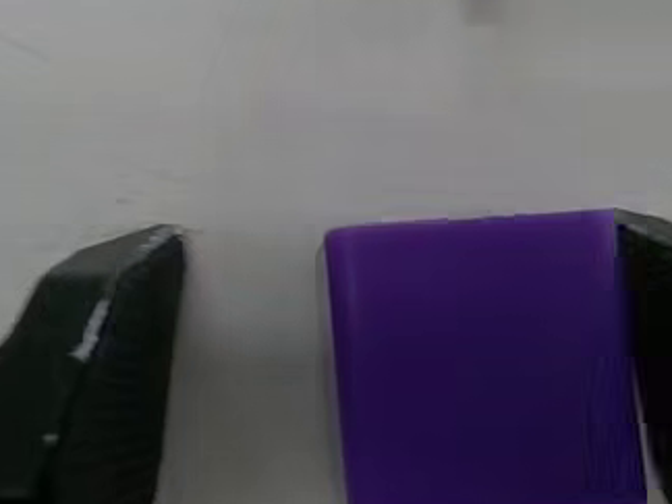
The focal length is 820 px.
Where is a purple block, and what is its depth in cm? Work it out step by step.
Location: (484, 368)
Opposite edges: (337, 383), (628, 355)
Size in pixels = √((628 − 337)² + (383 − 355)²) = 292 px
Actual size ≈ 3.0 cm
Depth = focal length × actual size / size in pixels = 820 × 3.0 / 292 = 8.4 cm
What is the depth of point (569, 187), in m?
0.105
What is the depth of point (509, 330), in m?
0.083
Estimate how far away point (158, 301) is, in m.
0.093
